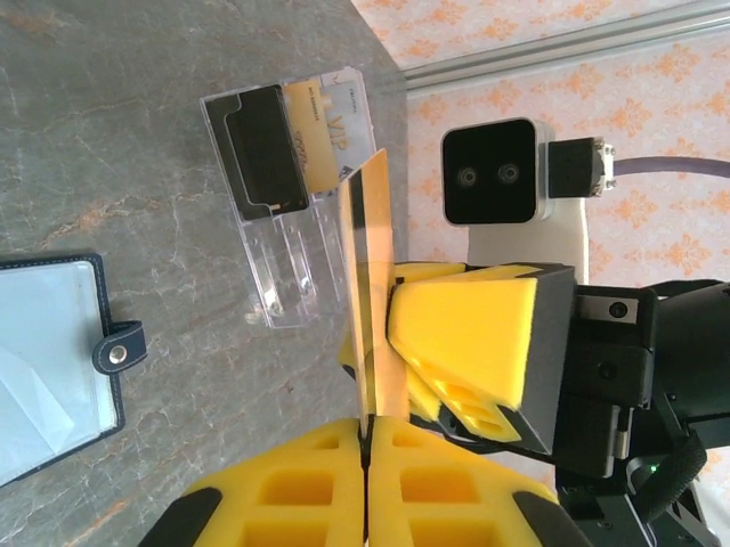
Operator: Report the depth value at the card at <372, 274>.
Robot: 10 centimetres
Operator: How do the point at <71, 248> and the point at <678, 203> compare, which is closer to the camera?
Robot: the point at <71, 248>
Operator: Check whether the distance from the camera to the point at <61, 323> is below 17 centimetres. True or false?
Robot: false
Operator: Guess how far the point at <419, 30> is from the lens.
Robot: 69 centimetres
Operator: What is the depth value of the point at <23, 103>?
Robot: 22 centimetres
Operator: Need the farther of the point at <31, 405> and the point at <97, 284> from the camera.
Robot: the point at <97, 284>
